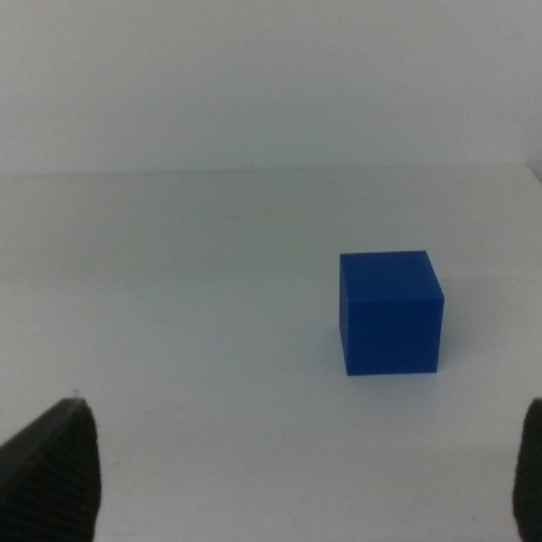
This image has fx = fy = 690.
i need the depth for the blue cube
Answer in millimeters.
359 mm
Looking at the picture, what's the actual width of the blue cube? Answer in millimeters.
54 mm
